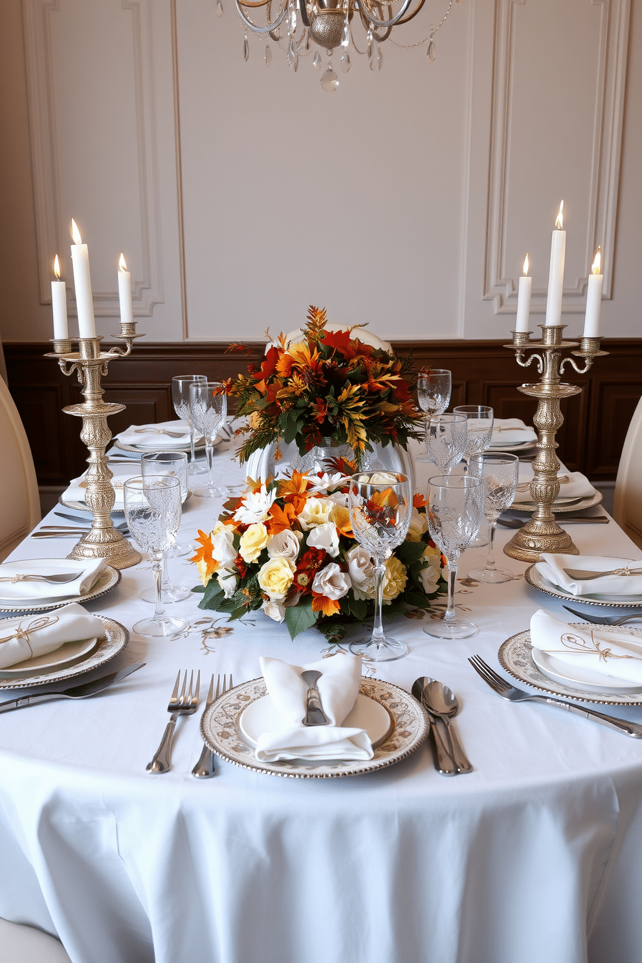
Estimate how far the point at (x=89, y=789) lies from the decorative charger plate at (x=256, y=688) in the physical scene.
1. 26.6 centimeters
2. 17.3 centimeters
1
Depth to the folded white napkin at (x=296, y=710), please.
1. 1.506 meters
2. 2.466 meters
1
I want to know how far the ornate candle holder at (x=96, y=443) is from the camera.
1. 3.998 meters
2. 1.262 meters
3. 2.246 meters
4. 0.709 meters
3
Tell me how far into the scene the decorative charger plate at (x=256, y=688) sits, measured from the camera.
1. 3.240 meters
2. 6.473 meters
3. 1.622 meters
3
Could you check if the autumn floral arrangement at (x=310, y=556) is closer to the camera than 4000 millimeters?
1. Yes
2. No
1
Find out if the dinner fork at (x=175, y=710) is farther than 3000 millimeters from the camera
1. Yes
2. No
2
